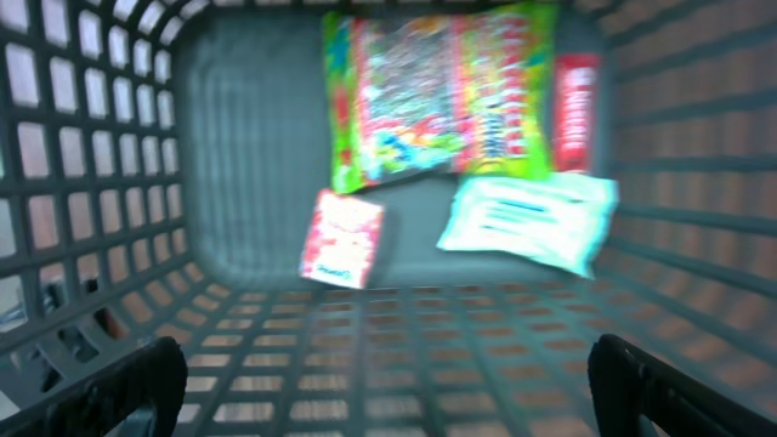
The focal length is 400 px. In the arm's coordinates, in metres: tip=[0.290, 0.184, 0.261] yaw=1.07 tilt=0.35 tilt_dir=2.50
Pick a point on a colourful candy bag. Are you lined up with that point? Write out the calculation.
Colourful candy bag: pixel (435, 78)
Going straight down, the gripper lands at: (373, 232)
Gap right in the image ≈ 0.045 m
Gap up in the image ≈ 0.118 m
Image right, in the arm's axes = (cos(yaw), sin(yaw)) = (cos(1.07), sin(1.07)) = (0.480, 0.877)
Image up, in the arm's axes = (-sin(yaw), cos(yaw)) = (-0.877, 0.480)
Move = gap right · image right + gap up · image up = 0.045 · (0.480, 0.877) + 0.118 · (-0.877, 0.480) = (-0.082, 0.096) m
New position = tip + move = (0.290, 0.184) + (-0.082, 0.096) = (0.208, 0.280) m
Length of the move = √((-0.082)² + 0.096²) = 0.126 m
Lined up (within 0.02 m)? 0.126 ≥ 0.02, so no
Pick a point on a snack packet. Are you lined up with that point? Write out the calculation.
Snack packet: pixel (341, 244)
Going straight down, the gripper lands at: (373, 232)
Gap right in the image ≈ -0.026 m
Gap up in the image ≈ -0.009 m
Image right, in the arm's axes = (cos(yaw), sin(yaw)) = (cos(1.07), sin(1.07)) = (0.480, 0.877)
Image up, in the arm's axes = (-sin(yaw), cos(yaw)) = (-0.877, 0.480)
Move = gap right · image right + gap up · image up = -0.026 · (0.480, 0.877) + (-0.009) · (-0.877, 0.480) = (-0.005, -0.027) m
New position = tip + move = (0.290, 0.184) + (-0.005, -0.027) = (0.285, 0.157) m
Length of the move = √((-0.005)² + (-0.027)²) = 0.027 m
Lined up (within 0.02 m)? 0.027 ≥ 0.02, so no
